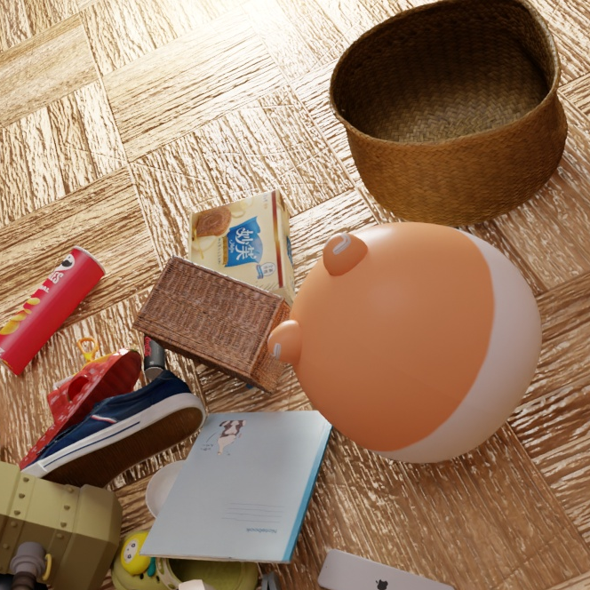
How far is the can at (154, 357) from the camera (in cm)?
119.6
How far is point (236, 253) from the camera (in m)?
1.204
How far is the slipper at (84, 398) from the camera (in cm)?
113.8
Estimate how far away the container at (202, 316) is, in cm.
108.3
